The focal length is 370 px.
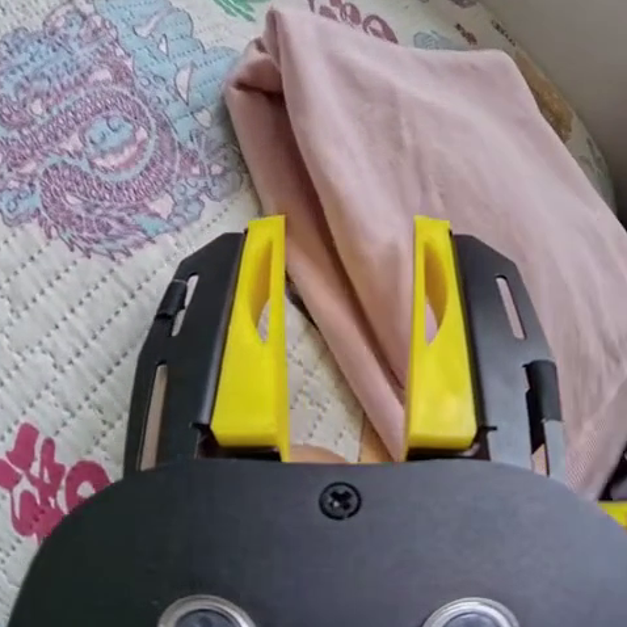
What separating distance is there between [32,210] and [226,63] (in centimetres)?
22.3

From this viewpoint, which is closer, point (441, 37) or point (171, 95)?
point (171, 95)

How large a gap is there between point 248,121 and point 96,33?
0.165 m

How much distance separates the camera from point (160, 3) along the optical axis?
10.46 inches

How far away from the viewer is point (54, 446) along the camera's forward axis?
172mm

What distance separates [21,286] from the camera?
0.587 feet

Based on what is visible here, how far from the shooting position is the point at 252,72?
0.263 meters

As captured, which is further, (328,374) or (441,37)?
(441,37)

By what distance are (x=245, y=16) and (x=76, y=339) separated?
378 mm

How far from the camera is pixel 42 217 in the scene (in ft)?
0.626

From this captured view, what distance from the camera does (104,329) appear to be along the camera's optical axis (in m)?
0.201

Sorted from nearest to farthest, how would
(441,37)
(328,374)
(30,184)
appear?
1. (30,184)
2. (328,374)
3. (441,37)

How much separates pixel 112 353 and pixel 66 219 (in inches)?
3.42

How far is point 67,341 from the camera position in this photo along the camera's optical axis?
0.619ft

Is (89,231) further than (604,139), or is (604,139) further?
(604,139)

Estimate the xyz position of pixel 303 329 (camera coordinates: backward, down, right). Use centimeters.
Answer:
(-26.9, 1.2, -0.7)

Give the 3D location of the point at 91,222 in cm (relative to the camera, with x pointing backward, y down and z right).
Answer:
(-20.6, -4.9, -14.2)

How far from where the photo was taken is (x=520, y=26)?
743 millimetres

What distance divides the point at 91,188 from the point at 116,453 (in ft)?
0.531

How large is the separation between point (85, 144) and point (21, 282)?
4.09 inches

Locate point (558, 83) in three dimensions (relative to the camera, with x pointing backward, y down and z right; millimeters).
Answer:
(-793, -651, 742)

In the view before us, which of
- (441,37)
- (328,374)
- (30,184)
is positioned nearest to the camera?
(30,184)

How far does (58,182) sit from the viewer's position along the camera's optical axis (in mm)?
198
